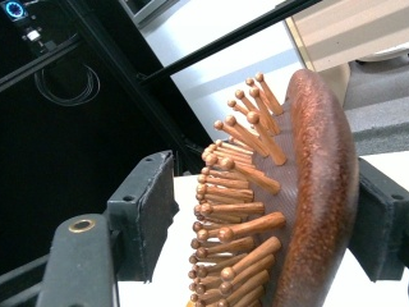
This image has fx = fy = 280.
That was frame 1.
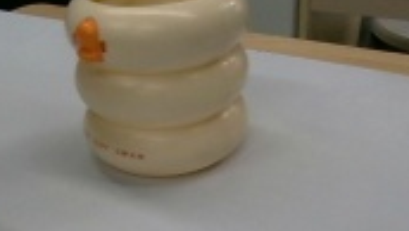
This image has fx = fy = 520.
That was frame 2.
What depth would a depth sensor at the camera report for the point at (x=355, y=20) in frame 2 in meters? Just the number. 1.94
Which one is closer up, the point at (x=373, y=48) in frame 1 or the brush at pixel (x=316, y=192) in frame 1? brush at pixel (x=316, y=192) in frame 1
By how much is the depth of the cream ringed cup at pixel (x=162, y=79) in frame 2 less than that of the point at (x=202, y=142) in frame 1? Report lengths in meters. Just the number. 1.28
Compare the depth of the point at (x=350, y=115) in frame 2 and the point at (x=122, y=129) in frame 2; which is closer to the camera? point at (x=122, y=129) in frame 2
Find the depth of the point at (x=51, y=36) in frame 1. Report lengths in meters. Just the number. 1.25
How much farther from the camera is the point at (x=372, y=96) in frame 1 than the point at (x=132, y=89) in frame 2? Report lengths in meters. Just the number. 1.12
